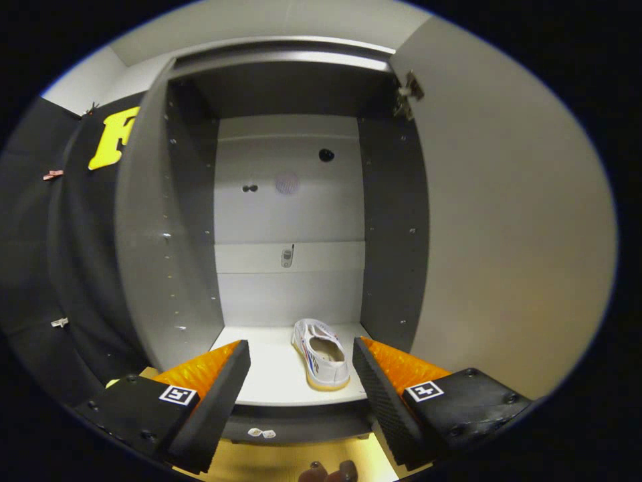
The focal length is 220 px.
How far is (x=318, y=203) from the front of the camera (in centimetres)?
47.8

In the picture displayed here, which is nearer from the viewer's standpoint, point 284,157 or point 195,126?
point 195,126

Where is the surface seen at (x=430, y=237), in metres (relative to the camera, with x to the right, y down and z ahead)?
(0.136, -0.005, 0.248)

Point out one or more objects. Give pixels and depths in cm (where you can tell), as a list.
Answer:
- white shoe [322,353]
- floor [284,461]
- cabinet door [504,220]
- open shoe cabinet [290,201]: 46.8 cm

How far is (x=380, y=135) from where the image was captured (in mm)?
364

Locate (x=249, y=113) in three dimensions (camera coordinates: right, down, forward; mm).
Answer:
(-162, -355, 423)

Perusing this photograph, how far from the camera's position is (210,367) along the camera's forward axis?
0.09 m

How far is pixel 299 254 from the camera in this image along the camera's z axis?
47.7 cm

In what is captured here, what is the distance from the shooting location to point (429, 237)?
25.1 centimetres

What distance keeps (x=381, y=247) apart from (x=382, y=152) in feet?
0.67

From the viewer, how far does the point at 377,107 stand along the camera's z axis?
13.74 inches

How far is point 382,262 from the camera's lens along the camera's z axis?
397 mm

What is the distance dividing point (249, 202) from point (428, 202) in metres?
0.36

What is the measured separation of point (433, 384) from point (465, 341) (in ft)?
0.49

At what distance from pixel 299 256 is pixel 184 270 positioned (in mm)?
248

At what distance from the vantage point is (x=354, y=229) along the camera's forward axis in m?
0.49

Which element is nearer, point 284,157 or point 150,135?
point 150,135

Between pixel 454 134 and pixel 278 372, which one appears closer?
pixel 454 134
